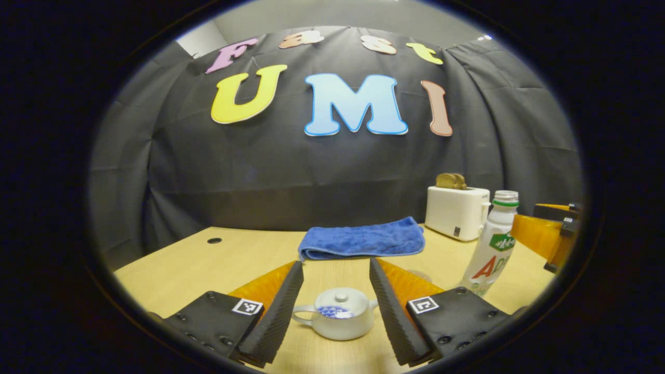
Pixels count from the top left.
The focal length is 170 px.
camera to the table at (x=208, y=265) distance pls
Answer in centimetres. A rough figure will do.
Its depth is about 32 cm.
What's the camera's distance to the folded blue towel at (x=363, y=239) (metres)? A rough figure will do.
Its depth is about 0.47 m.
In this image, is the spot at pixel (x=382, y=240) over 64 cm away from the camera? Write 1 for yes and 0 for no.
0
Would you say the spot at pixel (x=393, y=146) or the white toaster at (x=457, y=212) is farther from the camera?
The spot at pixel (x=393, y=146) is more distant.
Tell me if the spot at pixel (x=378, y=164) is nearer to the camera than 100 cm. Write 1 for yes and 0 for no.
1
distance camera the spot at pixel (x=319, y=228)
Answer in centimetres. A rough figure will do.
That's 62 cm.
